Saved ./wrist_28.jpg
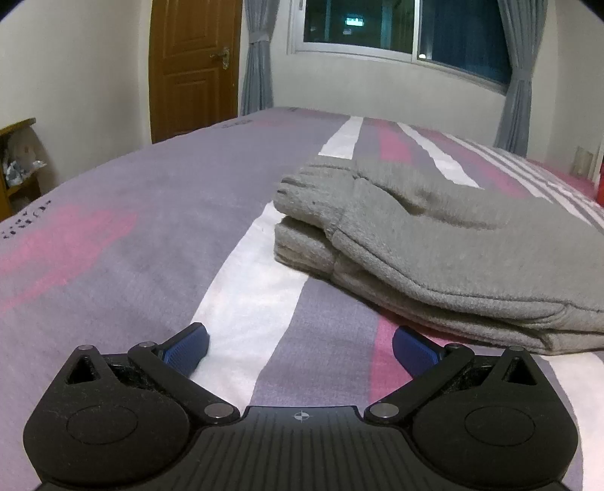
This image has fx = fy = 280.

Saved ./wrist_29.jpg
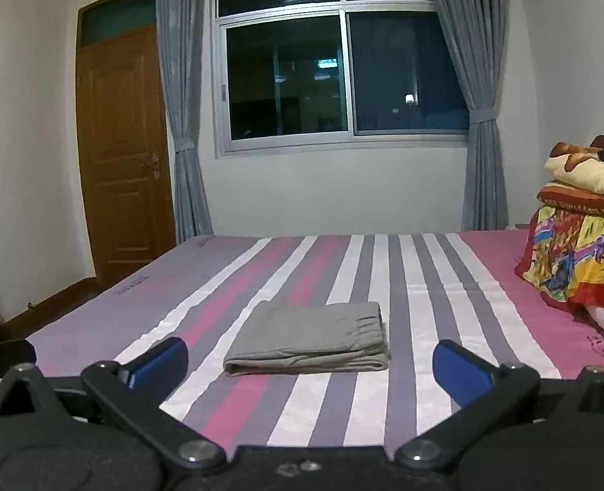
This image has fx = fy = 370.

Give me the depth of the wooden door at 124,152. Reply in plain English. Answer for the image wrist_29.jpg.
2417 millimeters, roughly.

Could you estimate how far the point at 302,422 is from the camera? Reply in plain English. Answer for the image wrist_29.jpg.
About 505 millimeters from the camera.

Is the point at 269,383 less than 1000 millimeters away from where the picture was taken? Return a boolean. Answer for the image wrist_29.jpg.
True

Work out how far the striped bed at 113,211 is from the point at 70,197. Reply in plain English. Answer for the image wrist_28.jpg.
Best guess: 115 millimeters.

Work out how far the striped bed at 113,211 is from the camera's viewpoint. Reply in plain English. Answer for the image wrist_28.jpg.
234 millimeters from the camera.

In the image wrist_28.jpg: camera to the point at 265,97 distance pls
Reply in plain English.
Somewhere near 1630 millimeters.

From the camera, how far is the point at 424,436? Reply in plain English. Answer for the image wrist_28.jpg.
That's 48 millimeters.

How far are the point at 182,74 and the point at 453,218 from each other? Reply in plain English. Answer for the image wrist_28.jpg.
2252 millimeters or so.

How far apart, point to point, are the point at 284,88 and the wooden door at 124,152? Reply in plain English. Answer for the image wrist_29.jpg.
1211 millimeters

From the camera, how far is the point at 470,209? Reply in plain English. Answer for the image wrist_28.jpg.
Approximately 220 millimeters.

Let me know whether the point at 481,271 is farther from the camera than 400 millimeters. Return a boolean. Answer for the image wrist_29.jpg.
True

